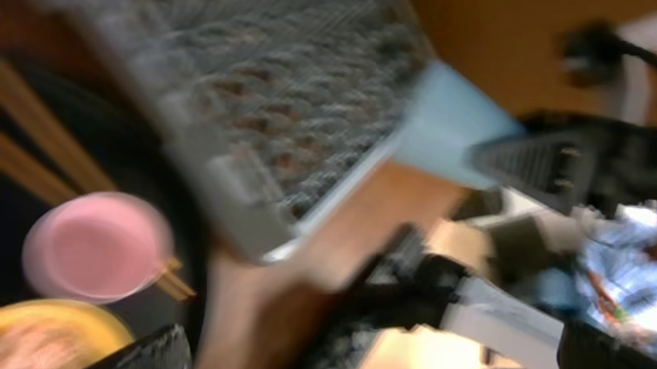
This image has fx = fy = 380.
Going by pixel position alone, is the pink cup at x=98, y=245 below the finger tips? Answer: No
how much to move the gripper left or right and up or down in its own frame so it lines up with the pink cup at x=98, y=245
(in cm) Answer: Left: 21.0 centimetres and down: 7.9 centimetres
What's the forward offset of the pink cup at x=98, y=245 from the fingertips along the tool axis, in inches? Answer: 6.8 inches
